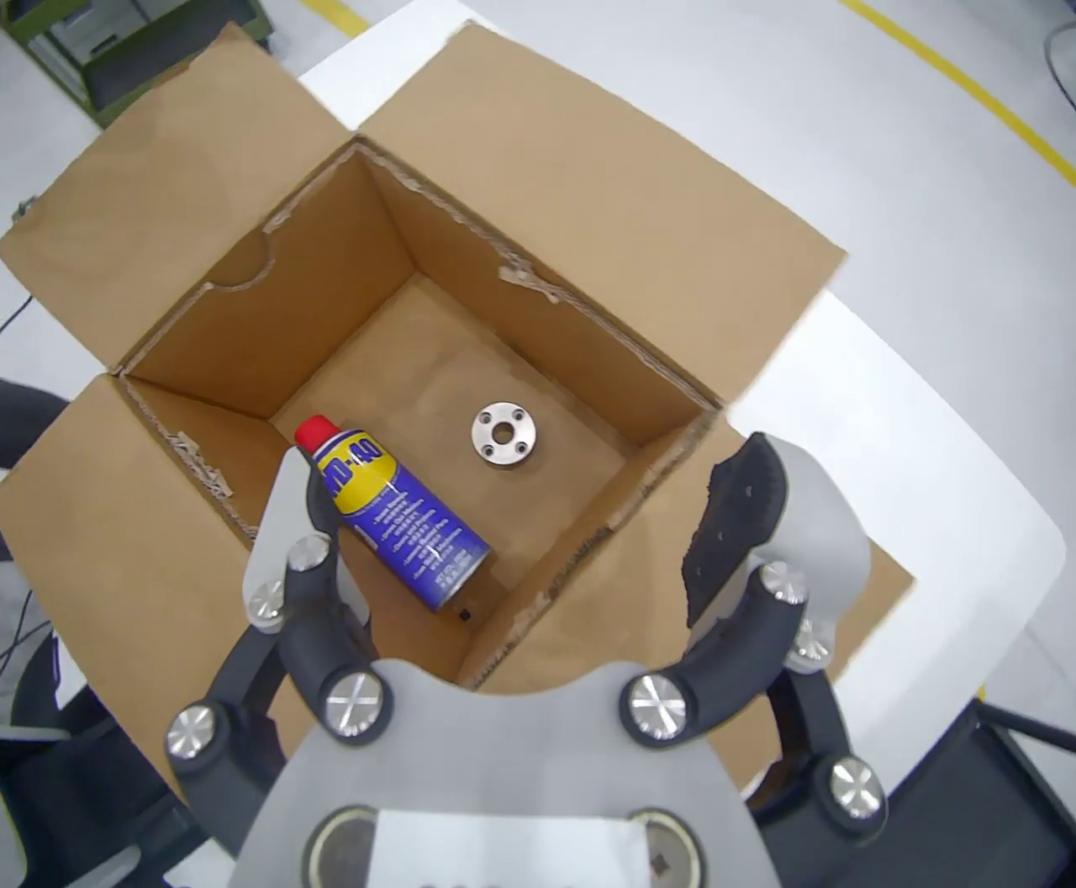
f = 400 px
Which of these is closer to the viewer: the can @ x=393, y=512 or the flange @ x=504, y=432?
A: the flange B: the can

B: the can

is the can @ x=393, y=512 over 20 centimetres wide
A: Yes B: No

B: No

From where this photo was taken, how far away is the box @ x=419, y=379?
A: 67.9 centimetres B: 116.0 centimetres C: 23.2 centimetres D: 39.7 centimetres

D: 39.7 centimetres

